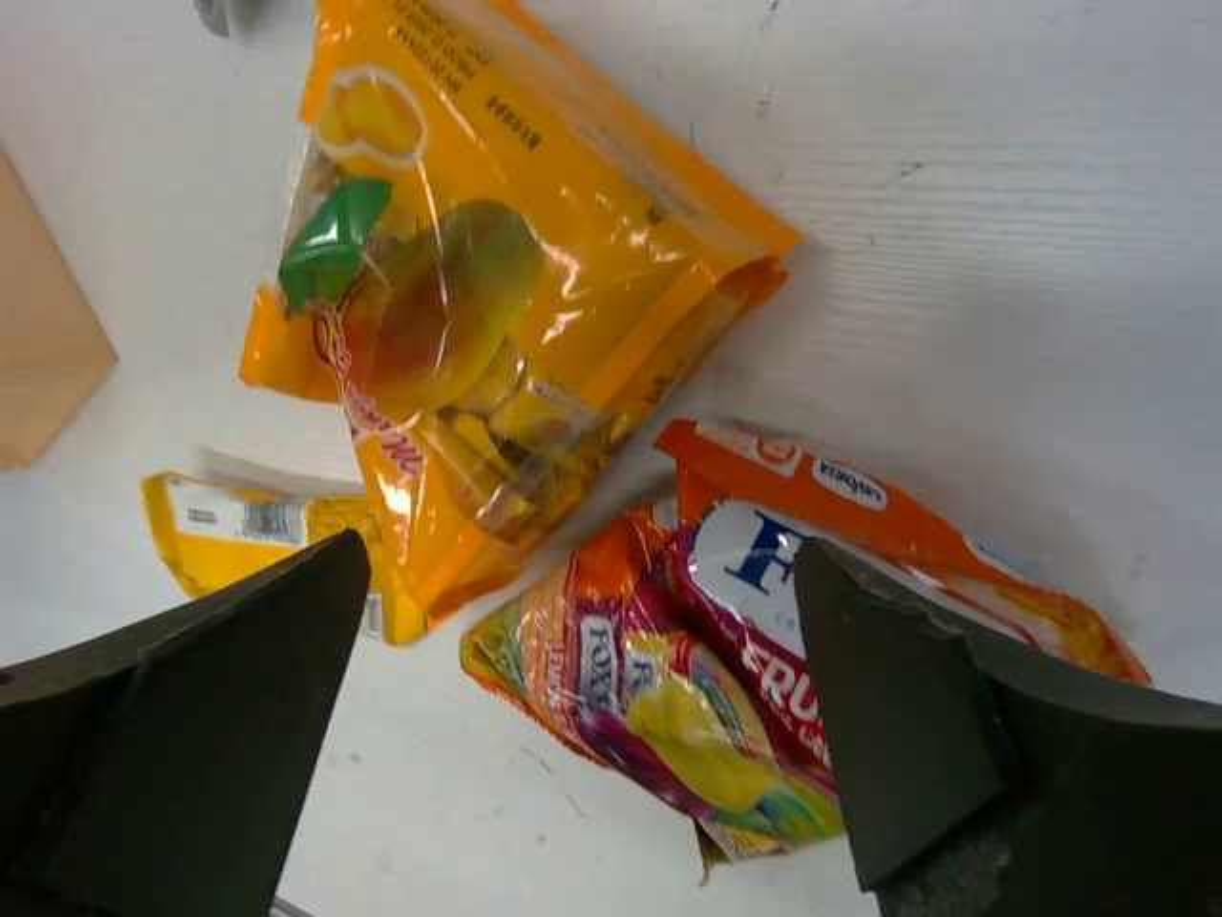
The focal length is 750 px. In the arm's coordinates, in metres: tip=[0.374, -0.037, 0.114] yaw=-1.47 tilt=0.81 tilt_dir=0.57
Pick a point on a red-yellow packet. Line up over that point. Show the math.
Red-yellow packet: at (757, 495)
Spot straight below the gripper: (692, 491)
Gap right in the image ~ 0.018 m
Gap up in the image ~ 0.001 m
Image right, in the arm's axes = (cos(yaw), sin(yaw)) = (cos(-1.47), sin(-1.47)) = (0.101, -0.995)
Image up, in the arm's axes = (-sin(yaw), cos(yaw)) = (0.995, 0.101)
Move = gap right * image right + gap up * image up = 0.018 * (0.101, -0.995) + 0.001 * (0.995, 0.101) = (0.003, -0.018) m
Goal = tip + move = (0.374, -0.037) + (0.003, -0.018) = (0.377, -0.055) m
Length of the move = sqrt(0.003**2 + (-0.018)**2) = 0.018 m
Already lined up (within 0.02 m)? 0.018 < 0.02, so yes
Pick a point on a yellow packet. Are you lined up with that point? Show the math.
Yellow packet: at (516, 258)
Spot straight below the gripper: (692, 491)
Gap right in the image ~ -0.029 m
Gap up in the image ~ 0.059 m
Image right, in the arm's axes = (cos(yaw), sin(yaw)) = (cos(-1.47), sin(-1.47)) = (0.101, -0.995)
Image up, in the arm's axes = (-sin(yaw), cos(yaw)) = (0.995, 0.101)
Move = gap right * image right + gap up * image up = -0.029 * (0.101, -0.995) + 0.059 * (0.995, 0.101) = (0.056, 0.035) m
Goal = tip + move = (0.374, -0.037) + (0.056, 0.035) = (0.430, -0.002) m
Length of the move = sqrt(0.056**2 + 0.035**2) = 0.066 m
Lined up (within 0.02 m)? 0.066 >= 0.02, so no
